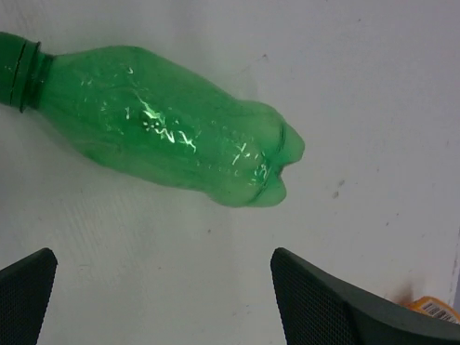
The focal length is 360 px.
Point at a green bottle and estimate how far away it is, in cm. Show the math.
Pixel: (154, 126)
Edge pixels: (116, 170), (163, 57)
Span in pixels = sqrt((163 - 116)^2 + (170 - 57)^2) = 122 px
Real span: about 5.9 cm
Distance = focal length * real span / span in pixels = 360 * 5.9 / 122 = 17.4 cm
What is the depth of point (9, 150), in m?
0.183
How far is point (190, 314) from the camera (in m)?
0.275
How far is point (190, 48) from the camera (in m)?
0.212
